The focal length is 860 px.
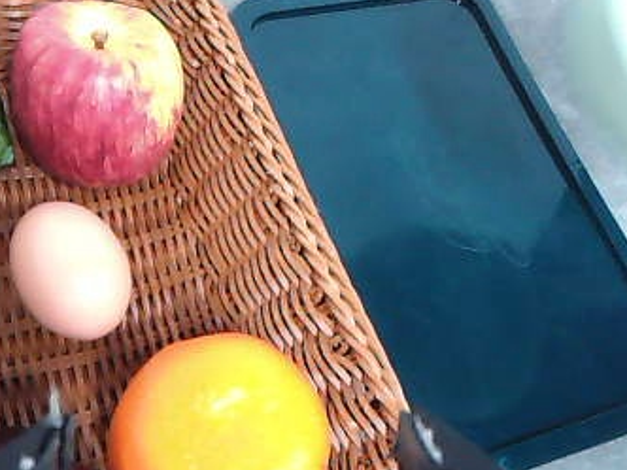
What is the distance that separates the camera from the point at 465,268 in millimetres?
425

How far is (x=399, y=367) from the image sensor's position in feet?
1.278

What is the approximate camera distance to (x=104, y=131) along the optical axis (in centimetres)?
32.8

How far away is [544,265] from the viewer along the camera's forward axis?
1.443 ft

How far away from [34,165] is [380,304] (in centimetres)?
17.0

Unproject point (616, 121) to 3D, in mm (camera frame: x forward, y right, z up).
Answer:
(293, 99, 37)

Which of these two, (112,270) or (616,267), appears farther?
(616,267)

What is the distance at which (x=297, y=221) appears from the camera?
33.9 cm

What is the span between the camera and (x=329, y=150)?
0.435 metres

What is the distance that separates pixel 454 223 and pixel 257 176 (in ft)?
0.414

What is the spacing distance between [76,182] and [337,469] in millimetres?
156

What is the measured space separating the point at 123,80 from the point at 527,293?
0.223 metres

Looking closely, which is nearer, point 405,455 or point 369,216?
point 405,455

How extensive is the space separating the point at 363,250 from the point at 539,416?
10.9 centimetres

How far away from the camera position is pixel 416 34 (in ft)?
1.608

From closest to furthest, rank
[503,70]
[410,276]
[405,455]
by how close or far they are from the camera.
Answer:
[405,455], [410,276], [503,70]

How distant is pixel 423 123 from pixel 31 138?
21.2 cm

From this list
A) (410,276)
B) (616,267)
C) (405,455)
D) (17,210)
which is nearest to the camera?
(405,455)

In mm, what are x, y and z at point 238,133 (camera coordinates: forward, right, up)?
(362, -32, 43)

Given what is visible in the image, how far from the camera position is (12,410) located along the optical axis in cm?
32.4

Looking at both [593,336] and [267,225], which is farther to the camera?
[593,336]

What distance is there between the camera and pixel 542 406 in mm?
402

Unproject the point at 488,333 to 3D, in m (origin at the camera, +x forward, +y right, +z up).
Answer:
(0.412, 0.082, -0.046)
